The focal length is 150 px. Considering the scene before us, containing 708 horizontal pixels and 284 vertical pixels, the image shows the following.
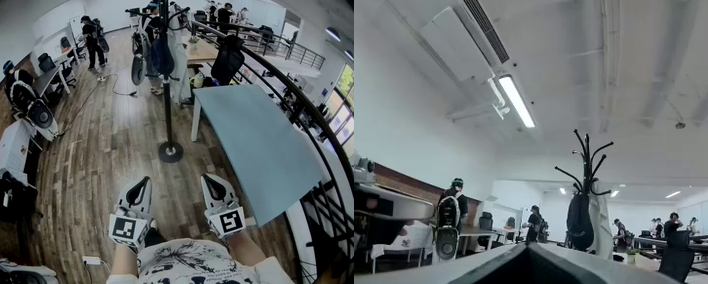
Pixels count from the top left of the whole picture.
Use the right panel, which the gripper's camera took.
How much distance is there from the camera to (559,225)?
5412mm

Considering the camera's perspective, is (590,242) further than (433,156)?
No

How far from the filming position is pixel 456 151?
3.092 meters

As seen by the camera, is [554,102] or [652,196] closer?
[554,102]

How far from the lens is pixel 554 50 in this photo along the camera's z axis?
219.2cm

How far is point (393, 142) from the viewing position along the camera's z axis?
1.861 metres

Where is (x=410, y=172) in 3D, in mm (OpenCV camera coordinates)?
(-2086, 441, 2083)

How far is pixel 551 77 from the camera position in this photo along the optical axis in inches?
103.92

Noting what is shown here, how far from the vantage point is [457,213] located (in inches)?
72.12

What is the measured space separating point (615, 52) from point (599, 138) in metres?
2.179

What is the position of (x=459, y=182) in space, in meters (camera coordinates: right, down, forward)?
(-1.216, 0.648, 2.275)

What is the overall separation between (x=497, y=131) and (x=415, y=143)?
2.099 metres

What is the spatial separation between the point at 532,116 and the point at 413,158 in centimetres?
229.4

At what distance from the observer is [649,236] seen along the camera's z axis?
10.869 feet

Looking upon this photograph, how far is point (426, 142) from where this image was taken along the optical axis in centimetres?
243.8

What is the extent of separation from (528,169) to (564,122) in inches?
60.43

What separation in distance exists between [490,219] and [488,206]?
40.4 centimetres

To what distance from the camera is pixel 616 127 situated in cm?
359.2

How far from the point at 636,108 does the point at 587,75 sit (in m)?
1.408

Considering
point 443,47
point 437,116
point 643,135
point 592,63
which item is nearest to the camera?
point 443,47

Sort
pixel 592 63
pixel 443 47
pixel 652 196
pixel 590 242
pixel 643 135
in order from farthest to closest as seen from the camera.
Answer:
pixel 652 196, pixel 643 135, pixel 592 63, pixel 443 47, pixel 590 242

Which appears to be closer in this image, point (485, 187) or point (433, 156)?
point (433, 156)

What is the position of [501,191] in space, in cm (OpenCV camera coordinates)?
(-94.3, 157.5, 445.0)
